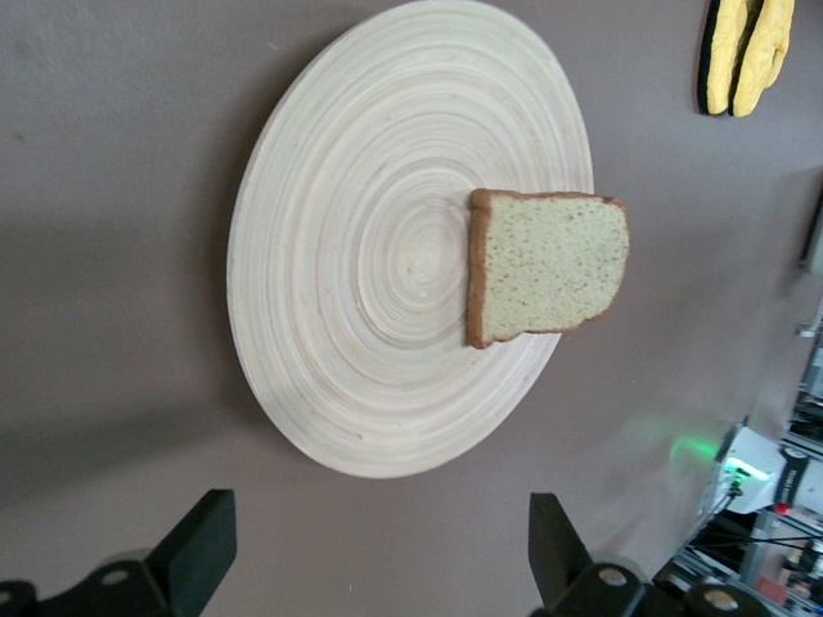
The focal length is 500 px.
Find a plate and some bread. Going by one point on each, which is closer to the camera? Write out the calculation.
Plate: at (439, 102), depth ≈ 29.5 cm
Bread: at (547, 251), depth ≈ 37.0 cm
Comparison: 29.5 < 37.0
Closer: plate
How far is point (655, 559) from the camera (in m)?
1.008
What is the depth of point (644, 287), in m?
0.607
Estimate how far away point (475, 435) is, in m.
0.387
